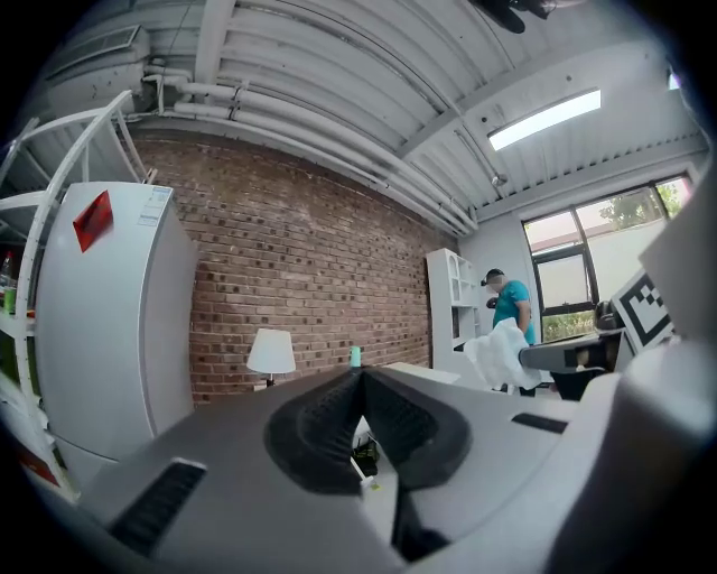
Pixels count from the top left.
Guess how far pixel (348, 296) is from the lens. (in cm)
Approx. 129.9 centimetres
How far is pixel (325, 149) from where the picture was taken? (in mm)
Approx. 1137 millimetres
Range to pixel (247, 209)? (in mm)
Approx. 927 millimetres
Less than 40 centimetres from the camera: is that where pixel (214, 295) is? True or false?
False
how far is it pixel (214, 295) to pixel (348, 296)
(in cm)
Approx. 89.6 centimetres
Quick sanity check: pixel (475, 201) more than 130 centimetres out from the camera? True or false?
True
